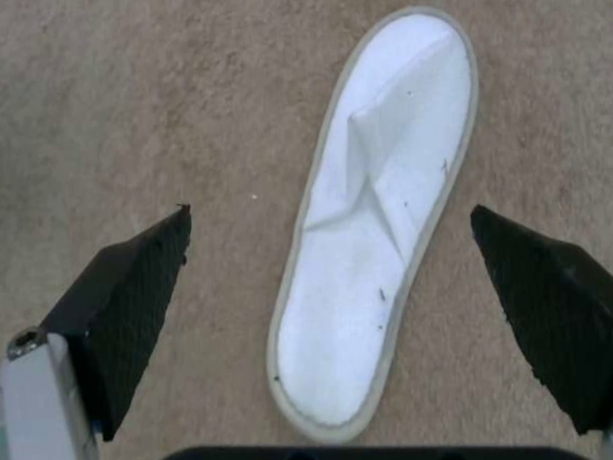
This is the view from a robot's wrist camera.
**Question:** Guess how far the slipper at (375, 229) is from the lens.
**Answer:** Roughly 241mm

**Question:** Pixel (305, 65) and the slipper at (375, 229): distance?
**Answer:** Roughly 134mm

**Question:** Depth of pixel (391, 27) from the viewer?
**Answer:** Roughly 271mm

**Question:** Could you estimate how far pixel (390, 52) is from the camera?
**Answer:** Roughly 263mm

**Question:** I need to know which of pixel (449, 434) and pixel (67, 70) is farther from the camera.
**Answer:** Pixel (67, 70)

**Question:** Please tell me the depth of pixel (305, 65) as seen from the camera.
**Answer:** Roughly 300mm

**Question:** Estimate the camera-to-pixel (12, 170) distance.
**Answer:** Roughly 304mm

